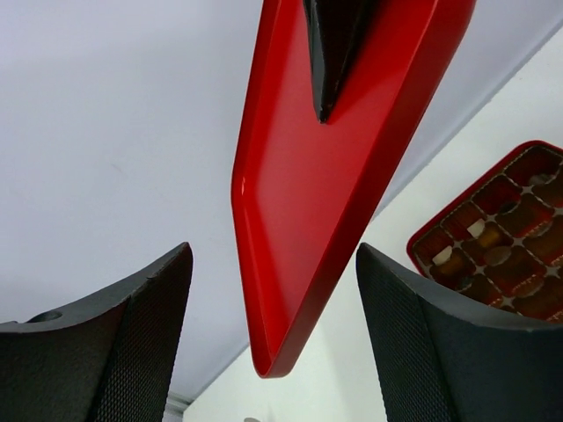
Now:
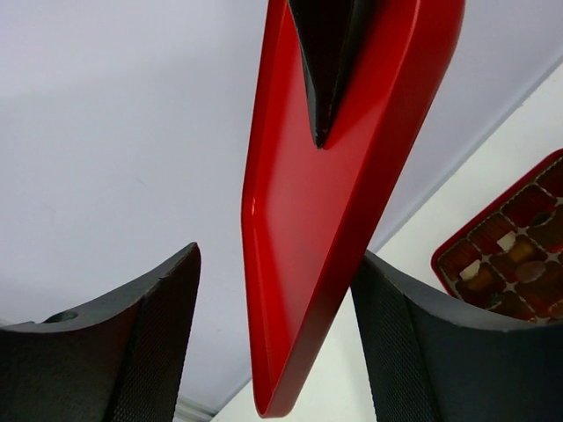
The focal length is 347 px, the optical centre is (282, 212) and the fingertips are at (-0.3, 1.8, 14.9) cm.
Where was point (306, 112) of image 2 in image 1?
[309, 86]
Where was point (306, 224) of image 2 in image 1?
[305, 203]
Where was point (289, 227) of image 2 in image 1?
[285, 208]
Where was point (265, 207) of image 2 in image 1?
[256, 187]
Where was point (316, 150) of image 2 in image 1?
[319, 125]
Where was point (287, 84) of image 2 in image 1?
[284, 58]
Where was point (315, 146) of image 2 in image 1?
[318, 120]
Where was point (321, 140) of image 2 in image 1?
[325, 114]
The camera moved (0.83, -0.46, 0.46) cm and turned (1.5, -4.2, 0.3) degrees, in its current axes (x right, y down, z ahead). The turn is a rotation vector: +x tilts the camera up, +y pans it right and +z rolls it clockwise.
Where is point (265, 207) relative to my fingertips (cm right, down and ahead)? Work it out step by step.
In image 1: (256, 187)
Lens distortion: too large to triangulate
Depth by eye ≈ 26.8 cm
Right of the camera = (x − centre x) × depth / focal length = (265 − 282) × 26.8 / 347 = -1.3 cm
Down from the camera = (y − centre y) × depth / focal length = (207 − 212) × 26.8 / 347 = -0.4 cm
Offset = (right, down, depth) − fingertips = (-1.3, -0.4, 26.8) − (-0.3, 1.8, 14.9) = (-1.0, -2.2, 11.9) cm
Between the fingers? no
